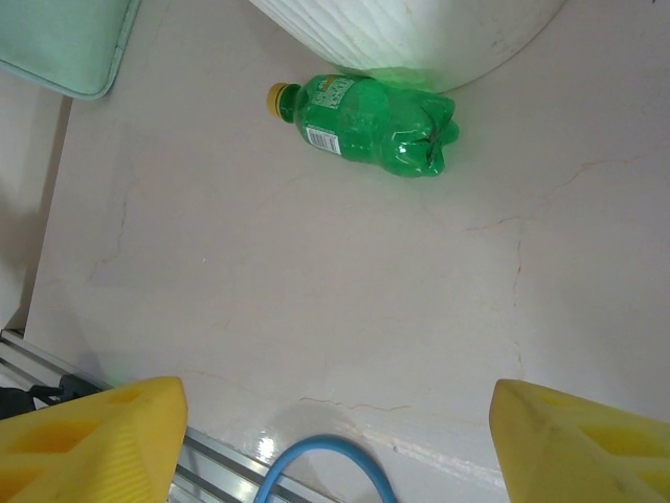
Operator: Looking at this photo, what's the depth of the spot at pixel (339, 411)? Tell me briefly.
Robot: The spot at pixel (339, 411) appears at a camera distance of 32.1cm.
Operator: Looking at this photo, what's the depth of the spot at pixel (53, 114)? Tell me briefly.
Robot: The spot at pixel (53, 114) appears at a camera distance of 67.2cm.
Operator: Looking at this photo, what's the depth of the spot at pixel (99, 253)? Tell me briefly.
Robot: The spot at pixel (99, 253) appears at a camera distance of 53.0cm.
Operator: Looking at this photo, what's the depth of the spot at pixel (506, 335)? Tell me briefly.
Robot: The spot at pixel (506, 335) appears at a camera distance of 26.7cm.
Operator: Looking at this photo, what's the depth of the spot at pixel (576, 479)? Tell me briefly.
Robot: The spot at pixel (576, 479) appears at a camera distance of 6.3cm.
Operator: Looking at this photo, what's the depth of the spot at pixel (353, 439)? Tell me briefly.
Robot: The spot at pixel (353, 439) appears at a camera distance of 31.2cm.
